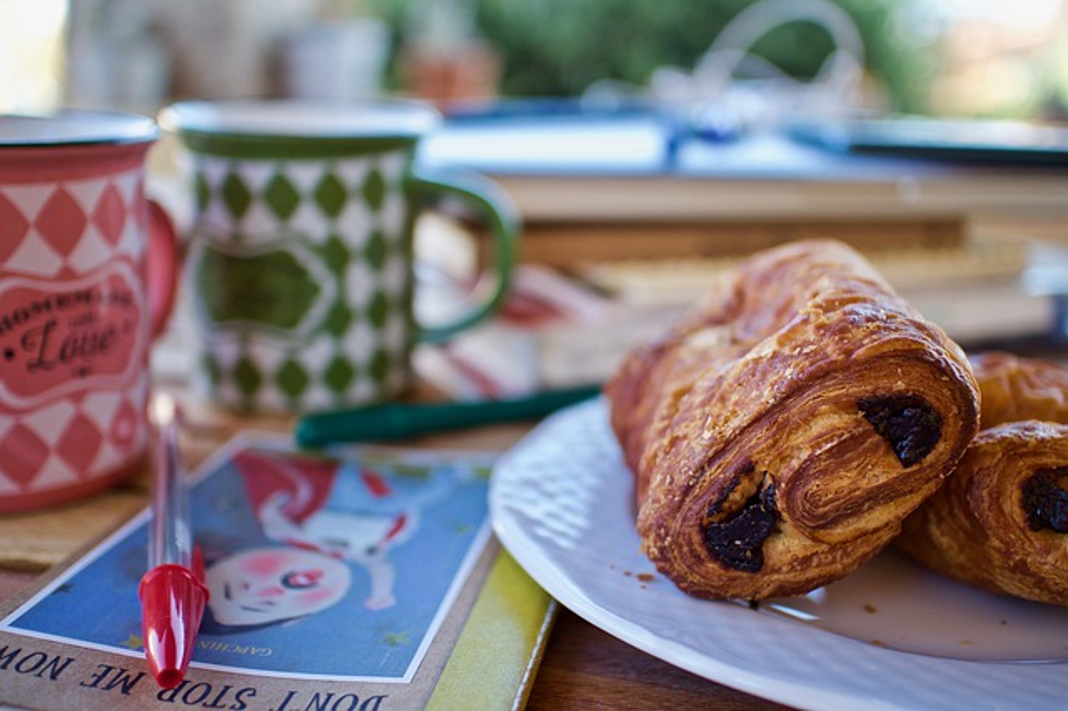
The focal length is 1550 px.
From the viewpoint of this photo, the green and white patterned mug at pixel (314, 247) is 42.8 centimeters away.
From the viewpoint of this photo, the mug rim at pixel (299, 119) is 46.8 centimeters away.
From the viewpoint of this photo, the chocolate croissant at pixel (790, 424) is 30.8 centimeters away.
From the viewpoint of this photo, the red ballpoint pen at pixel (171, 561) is 32.8 centimeters away.
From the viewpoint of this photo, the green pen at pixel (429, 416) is 43.4 centimeters away.
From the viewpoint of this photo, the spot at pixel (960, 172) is 53.1 centimeters away.
